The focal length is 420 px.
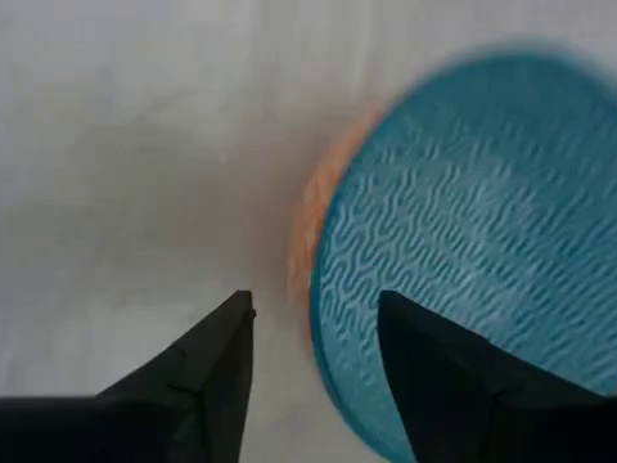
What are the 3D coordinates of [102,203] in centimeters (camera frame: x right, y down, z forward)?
(-7.3, -1.0, 14.3)

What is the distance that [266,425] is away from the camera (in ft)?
0.618

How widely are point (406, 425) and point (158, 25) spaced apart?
143 mm

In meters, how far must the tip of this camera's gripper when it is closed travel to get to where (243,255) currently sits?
0.067

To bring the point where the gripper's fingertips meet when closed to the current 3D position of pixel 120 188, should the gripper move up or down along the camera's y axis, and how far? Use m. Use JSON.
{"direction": "up", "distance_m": 0.036}

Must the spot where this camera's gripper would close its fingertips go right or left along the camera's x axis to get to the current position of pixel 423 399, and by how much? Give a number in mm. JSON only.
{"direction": "right", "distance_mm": 18}

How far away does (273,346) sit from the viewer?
18.3 cm

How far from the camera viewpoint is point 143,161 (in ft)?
0.482

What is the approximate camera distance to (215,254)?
0.164 meters

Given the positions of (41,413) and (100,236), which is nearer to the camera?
(41,413)

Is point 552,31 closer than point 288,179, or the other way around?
point 288,179

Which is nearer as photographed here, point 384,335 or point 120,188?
point 384,335

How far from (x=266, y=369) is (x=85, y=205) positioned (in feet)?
0.333

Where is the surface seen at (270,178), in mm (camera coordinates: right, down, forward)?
(-16, -22, 168)

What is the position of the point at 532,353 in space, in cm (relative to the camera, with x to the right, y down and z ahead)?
(9.6, 5.2, 18.3)

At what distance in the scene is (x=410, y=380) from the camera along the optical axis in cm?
8.5

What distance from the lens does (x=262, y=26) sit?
15.6 centimetres

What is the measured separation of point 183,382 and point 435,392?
0.045m

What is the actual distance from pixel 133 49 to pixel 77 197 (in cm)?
5.4

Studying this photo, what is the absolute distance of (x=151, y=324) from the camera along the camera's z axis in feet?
0.519

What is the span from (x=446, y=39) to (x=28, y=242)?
191 millimetres

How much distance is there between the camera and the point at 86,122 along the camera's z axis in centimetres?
13.7

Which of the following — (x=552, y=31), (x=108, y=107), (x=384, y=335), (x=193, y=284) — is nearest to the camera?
(x=384, y=335)

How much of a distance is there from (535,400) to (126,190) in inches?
5.37

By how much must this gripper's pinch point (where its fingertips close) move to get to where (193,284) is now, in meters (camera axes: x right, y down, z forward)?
(-0.049, 0.001, 0.053)

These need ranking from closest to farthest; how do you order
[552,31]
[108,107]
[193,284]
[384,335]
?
[384,335] < [108,107] < [193,284] < [552,31]

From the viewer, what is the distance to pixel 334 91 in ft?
0.570
